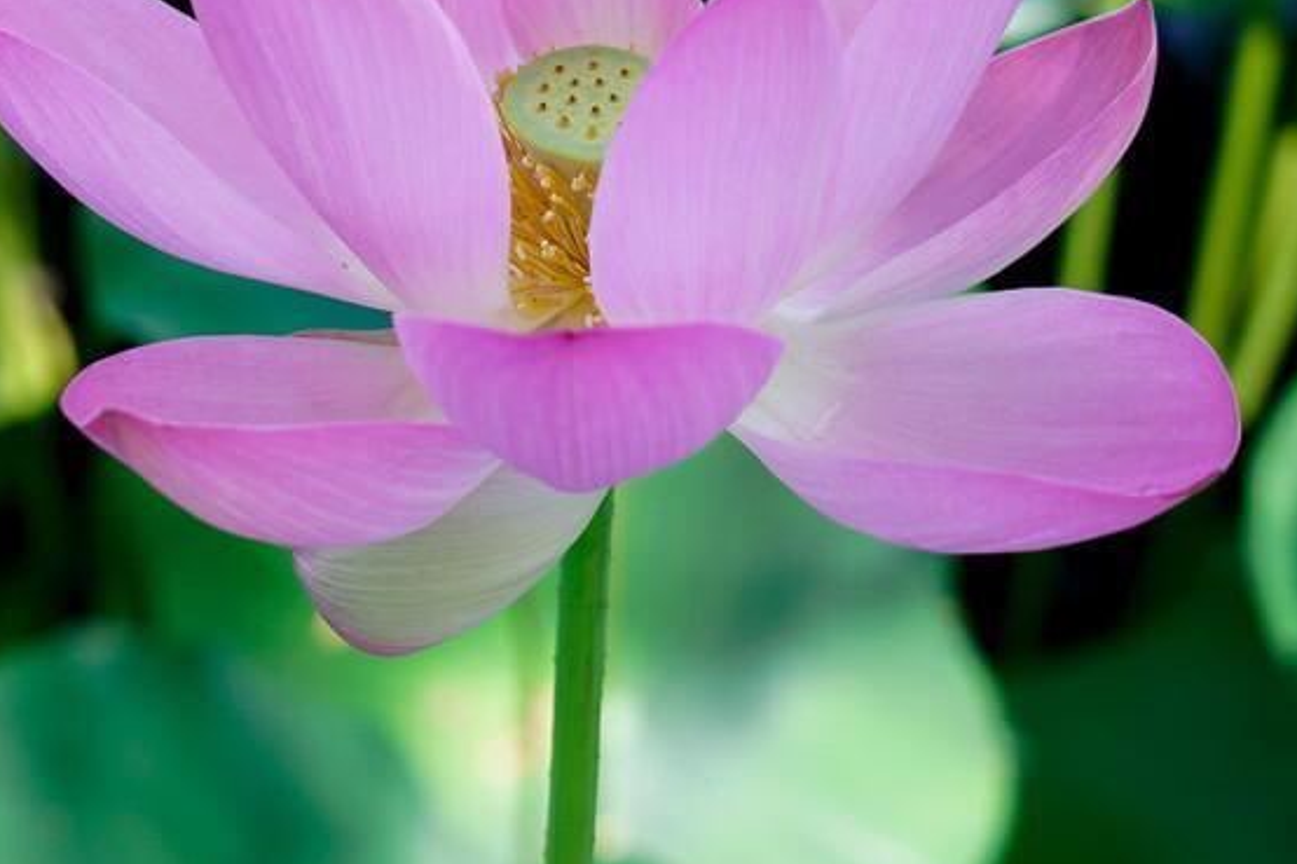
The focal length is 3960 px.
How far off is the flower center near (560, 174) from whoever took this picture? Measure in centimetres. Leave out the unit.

64.1

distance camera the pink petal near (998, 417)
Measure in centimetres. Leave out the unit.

59.4

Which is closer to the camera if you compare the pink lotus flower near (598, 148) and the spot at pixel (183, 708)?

pink lotus flower near (598, 148)

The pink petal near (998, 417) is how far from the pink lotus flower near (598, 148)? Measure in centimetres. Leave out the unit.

7.7

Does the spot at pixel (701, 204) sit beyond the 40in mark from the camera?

no

